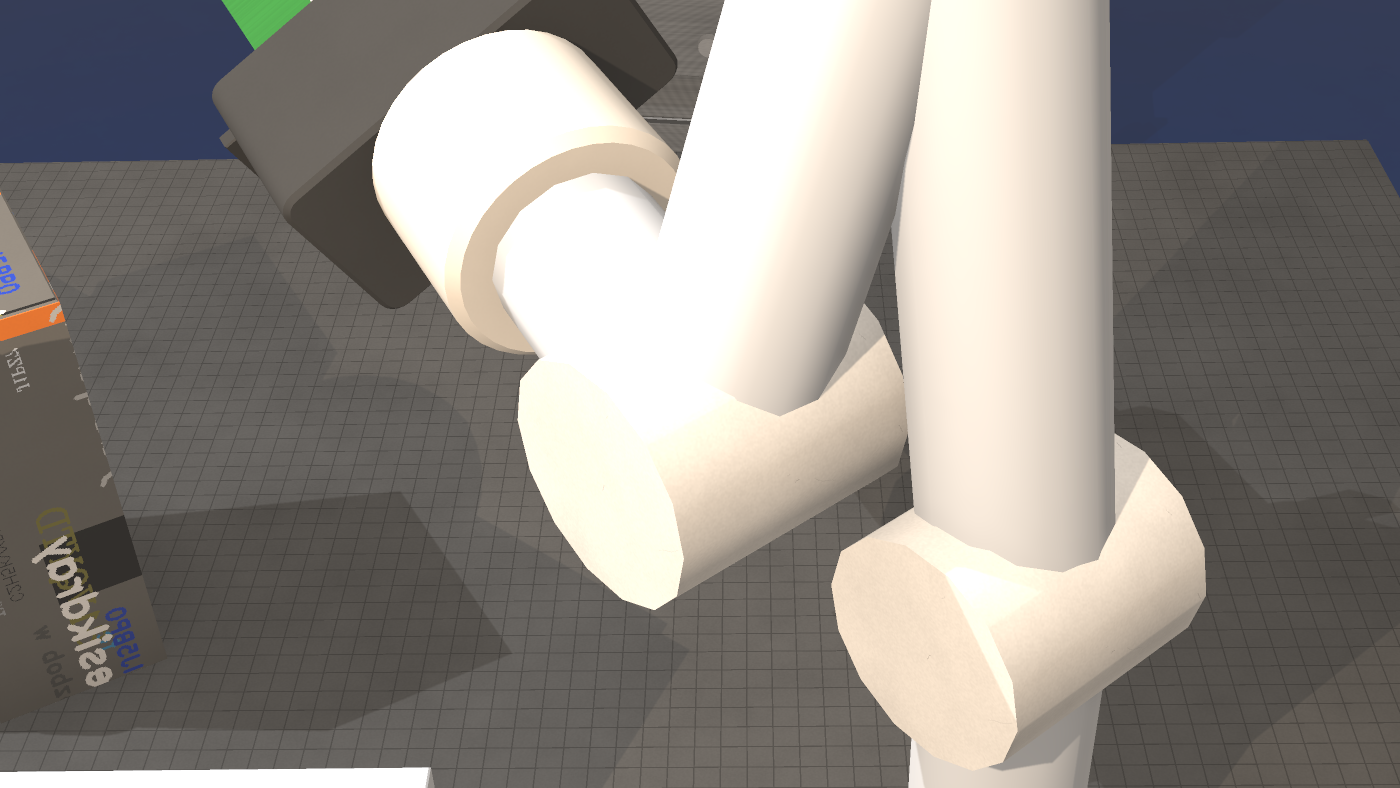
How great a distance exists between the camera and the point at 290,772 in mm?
538

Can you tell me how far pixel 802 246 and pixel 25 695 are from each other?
0.389 metres

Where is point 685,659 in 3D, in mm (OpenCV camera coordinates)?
(-5, 95, 638)

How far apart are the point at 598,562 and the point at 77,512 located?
26.0cm

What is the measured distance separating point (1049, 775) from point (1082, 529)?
0.249 feet

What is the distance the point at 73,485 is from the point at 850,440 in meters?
0.307

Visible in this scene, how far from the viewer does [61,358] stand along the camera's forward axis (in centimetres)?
56.0

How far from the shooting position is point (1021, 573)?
399mm

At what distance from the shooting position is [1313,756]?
595mm

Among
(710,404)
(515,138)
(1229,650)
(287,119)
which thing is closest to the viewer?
(710,404)

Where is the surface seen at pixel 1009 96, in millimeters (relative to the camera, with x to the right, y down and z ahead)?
(59, -57, 343)

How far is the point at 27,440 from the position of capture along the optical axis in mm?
570

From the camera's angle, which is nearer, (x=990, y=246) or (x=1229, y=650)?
(x=990, y=246)

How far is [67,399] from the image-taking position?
56.9cm

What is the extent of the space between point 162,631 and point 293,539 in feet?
0.206

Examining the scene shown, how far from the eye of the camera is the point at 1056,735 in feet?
1.418

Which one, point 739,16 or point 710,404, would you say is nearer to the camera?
point 739,16

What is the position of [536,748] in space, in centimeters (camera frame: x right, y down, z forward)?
(-5.6, 12.0, 60.8)

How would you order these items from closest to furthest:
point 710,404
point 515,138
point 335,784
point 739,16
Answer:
point 739,16 < point 710,404 < point 515,138 < point 335,784

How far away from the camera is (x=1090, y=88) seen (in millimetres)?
349

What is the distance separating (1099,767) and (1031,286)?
0.916 feet

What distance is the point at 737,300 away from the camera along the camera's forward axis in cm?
36.8
